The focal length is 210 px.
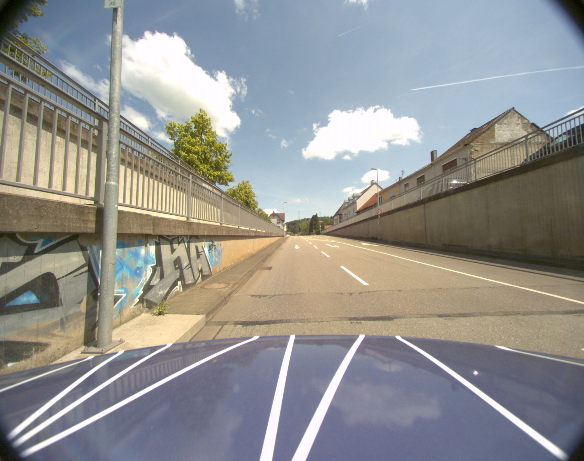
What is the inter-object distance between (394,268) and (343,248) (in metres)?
8.64

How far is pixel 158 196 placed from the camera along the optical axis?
13.3ft

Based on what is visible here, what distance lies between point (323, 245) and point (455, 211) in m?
11.1

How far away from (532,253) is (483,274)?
416 centimetres

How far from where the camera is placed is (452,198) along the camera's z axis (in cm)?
1288

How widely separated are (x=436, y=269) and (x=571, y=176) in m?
5.58

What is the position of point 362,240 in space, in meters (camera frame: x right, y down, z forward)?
(9.05, 0.98, 26.68)

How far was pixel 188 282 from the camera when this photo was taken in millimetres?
5076

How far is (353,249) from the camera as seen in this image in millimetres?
15625

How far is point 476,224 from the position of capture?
11.2m

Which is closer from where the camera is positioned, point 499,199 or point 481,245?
point 499,199

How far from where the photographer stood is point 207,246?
6.25 meters

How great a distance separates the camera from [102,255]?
9.28 feet

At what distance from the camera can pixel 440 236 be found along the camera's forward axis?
13997 mm

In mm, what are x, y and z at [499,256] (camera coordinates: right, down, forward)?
(9180, 1070, 9123)

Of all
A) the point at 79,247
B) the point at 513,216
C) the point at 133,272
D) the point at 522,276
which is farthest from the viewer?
the point at 513,216

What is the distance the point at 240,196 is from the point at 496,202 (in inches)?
1139

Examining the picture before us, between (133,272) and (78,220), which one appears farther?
(133,272)

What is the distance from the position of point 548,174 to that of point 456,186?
4.74 m

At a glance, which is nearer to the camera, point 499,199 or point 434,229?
point 499,199

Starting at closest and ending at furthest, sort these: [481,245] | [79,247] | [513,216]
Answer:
[79,247] < [513,216] < [481,245]

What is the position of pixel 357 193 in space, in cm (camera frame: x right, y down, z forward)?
(1754, -1057, 5560)

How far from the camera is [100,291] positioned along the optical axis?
2.81m
